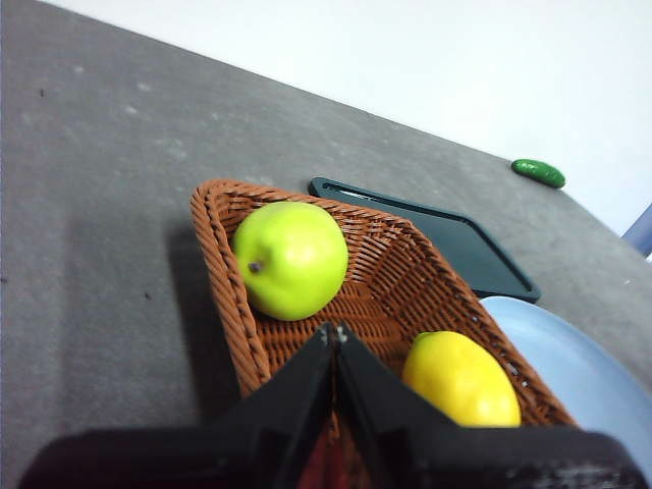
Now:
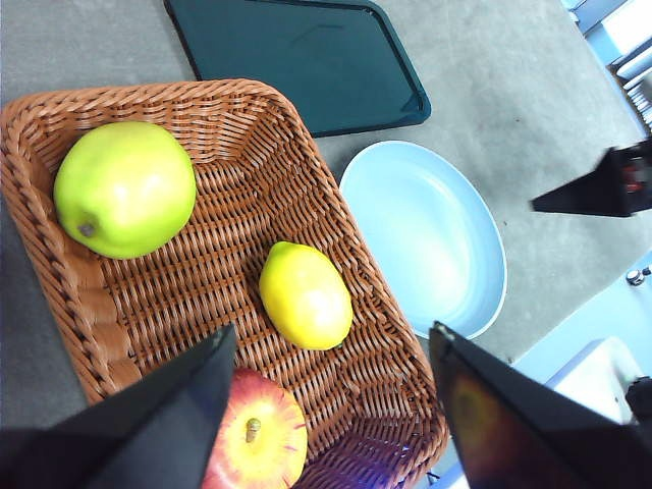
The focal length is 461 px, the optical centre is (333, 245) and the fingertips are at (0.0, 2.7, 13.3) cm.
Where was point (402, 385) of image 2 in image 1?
out of view
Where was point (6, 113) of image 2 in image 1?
[209, 182]
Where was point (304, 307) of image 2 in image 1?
[465, 383]
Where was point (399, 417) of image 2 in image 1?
out of view
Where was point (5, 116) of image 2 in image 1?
[208, 183]
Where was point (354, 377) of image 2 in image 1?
out of view
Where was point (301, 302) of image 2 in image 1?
[460, 377]
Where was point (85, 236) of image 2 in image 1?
[253, 275]
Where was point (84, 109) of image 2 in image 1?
[260, 197]
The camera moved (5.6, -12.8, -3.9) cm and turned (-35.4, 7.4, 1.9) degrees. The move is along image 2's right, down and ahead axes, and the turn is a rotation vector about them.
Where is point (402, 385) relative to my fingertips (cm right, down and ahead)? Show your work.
Match in image 1: out of view, so can't triangulate
Estimated depth ≈ 32.9 cm
Right of the camera = (x − centre x) × depth / focal length = (402 − 333) × 32.9 / 461 = 4.9 cm
Down from the camera = (y − centre y) × depth / focal length = (385 − 245) × 32.9 / 461 = 10.0 cm
From the fingertips = (right, down, depth) − fingertips = (4.9, 10.0, 32.9) − (0.0, 2.7, 13.3) = (4.9, 7.3, 19.6) cm
Is that point where the fingertips would close? no
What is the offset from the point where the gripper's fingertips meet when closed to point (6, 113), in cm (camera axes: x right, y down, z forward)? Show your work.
Match in image 1: (209, 182)
Lens distortion: small
Without the rotation = (209, 182) rotated by (35.4, -7.4, -1.9) degrees = (71, -196)
Parallax in y = -196 − 113 = -309 px
Pixels from centre = -196 − 245 = -441 px
Depth = (focal length × move down − pixels from centre × move ahead) / parallax = (461 × (-12.8) − (-441) × (-3.9)) / (-309) = (-5900.8 − 1719.9) / (-309) = -7620.7 / (-309) = 24.7 cm
Right of the camera = (x − centre x) × depth / focal length = (6 − 333) × 24.7 / 461 = -17.5 cm
Down from the camera = (y − centre y) × depth / focal length = (113 − 245) × 24.7 / 461 = -7.1 cm
From the fingertips = (right, down, depth) − fingertips = (-17.5, -7.1, 24.7) − (0.0, 2.7, 13.3) = (-17.5, -9.8, 11.4) cm
Is that point where the fingertips would close? no
